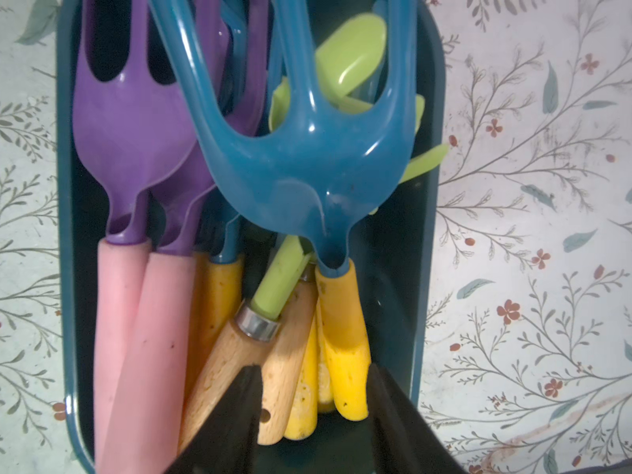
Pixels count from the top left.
Input: Ranking the spot at pixel (551, 33) and the spot at pixel (619, 351) by distance from the camera, which comes out farther?
Output: Between the spot at pixel (619, 351) and the spot at pixel (551, 33), the one that lies farther from the camera is the spot at pixel (619, 351).
Input: How far off is the spot at pixel (271, 339) from whoever took this picture?
Output: The depth at the spot at pixel (271, 339) is 4.4 inches.
Input: The spot at pixel (130, 196) nearer to the lens than the spot at pixel (442, 416)? Yes or no?
Output: yes
Input: distance from the spot at pixel (442, 416) to the spot at pixel (619, 351)?
Output: The actual distance between the spot at pixel (442, 416) and the spot at pixel (619, 351) is close to 6.5 inches.
Input: How far is the spot at pixel (551, 33) away from the spot at pixel (271, 339)?
Output: Straight-line distance, the spot at pixel (551, 33) to the spot at pixel (271, 339): 10.8 inches.
Input: What's the distance between the spot at pixel (130, 196) and the spot at pixel (47, 64)?
Output: The segment joining the spot at pixel (130, 196) and the spot at pixel (47, 64) has a length of 5.5 inches.
